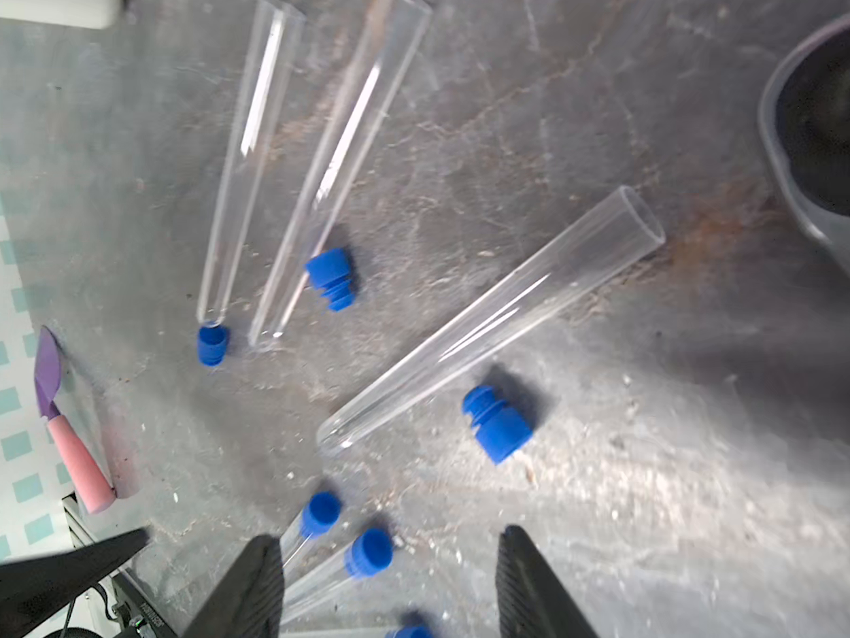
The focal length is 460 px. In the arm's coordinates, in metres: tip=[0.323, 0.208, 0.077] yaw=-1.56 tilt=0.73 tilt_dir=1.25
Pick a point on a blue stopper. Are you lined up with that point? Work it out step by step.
Blue stopper: pixel (500, 427)
Going straight down, the gripper lands at: (503, 462)
Error right in the picture ≈ -0.002 m
Error up in the picture ≈ 0.010 m
Picture right, in the arm's axes = (cos(yaw), sin(yaw)) = (cos(-1.56), sin(-1.56)) = (0.011, -1.000)
Picture up, in the arm's axes = (-sin(yaw), cos(yaw)) = (1.000, 0.011)
Move = error right × picture right + error up × picture up = -0.002 × (0.011, -1.000) + 0.010 × (1.000, 0.011) = (0.010, 0.002) m
Target = tip + move = (0.323, 0.208) + (0.010, 0.002) = (0.333, 0.210) m
Distance to move = √(0.010² + 0.002²) = 0.010 m
Lined up (within 0.02 m)? 0.010 < 0.02, so yes
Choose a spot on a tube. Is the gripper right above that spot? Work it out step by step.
Tube: pixel (614, 234)
Going straight down, the gripper lands at: (503, 462)
Error right in the picture ≈ 0.021 m
Error up in the picture ≈ 0.063 m
Picture right, in the arm's axes = (cos(yaw), sin(yaw)) = (cos(-1.56), sin(-1.56)) = (0.011, -1.000)
Picture up, in the arm's axes = (-sin(yaw), cos(yaw)) = (1.000, 0.011)
Move = error right × picture right + error up × picture up = 0.021 × (0.011, -1.000) + 0.063 × (1.000, 0.011) = (0.063, -0.020) m
Target = tip + move = (0.323, 0.208) + (0.063, -0.020) = (0.386, 0.188) m
Distance to move = √(0.063² + (-0.020)²) = 0.066 m
Lined up (within 0.02 m)? 0.066 ≥ 0.02, so no
